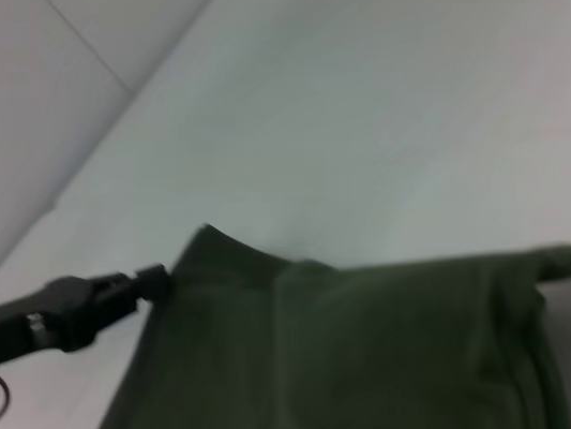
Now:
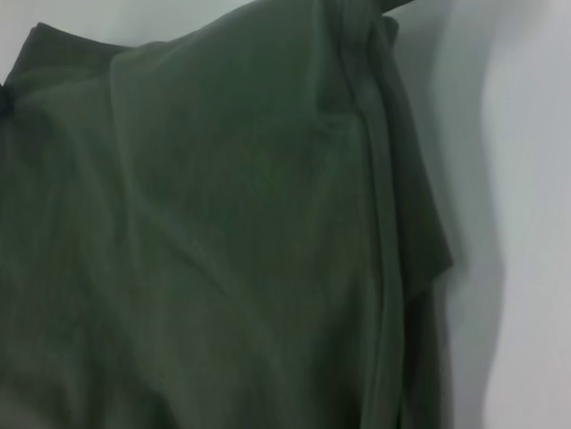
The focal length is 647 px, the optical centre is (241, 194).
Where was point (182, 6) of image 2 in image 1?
[335, 227]
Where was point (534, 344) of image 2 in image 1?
out of view
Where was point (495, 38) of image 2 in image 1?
out of view
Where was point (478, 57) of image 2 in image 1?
out of view
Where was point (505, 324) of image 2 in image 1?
out of view
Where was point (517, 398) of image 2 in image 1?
out of view
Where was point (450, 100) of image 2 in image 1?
out of view
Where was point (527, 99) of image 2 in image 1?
out of view
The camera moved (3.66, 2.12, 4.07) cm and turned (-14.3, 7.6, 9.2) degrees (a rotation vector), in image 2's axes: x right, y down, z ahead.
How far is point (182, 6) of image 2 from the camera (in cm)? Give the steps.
Match in image 1: (335, 227)
Lens distortion: small
Corrected for the turn = (335, 227) rotated by (14.3, -7.6, -9.2) degrees = (240, 56)
Shift in x = 240 - 182 = 58 px
Pixels from centre = 240 - 241 = -1 px
Depth = (focal length × move right - pixels from centre × move ahead) / shift = (647 × 3.66 - (-1) × 4.07) / 58 = (2368.02 - (-4.07)) / 58 = 2372.09 / 58 = 40.9 cm
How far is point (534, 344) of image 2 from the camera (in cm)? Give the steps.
Match in image 1: out of view, so can't triangulate
Depth by eye ≈ 19.5 cm
